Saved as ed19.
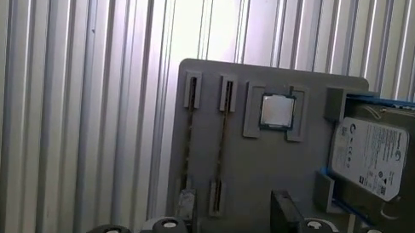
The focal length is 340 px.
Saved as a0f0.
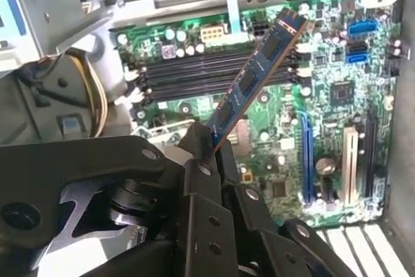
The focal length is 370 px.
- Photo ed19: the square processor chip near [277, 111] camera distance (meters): 0.347
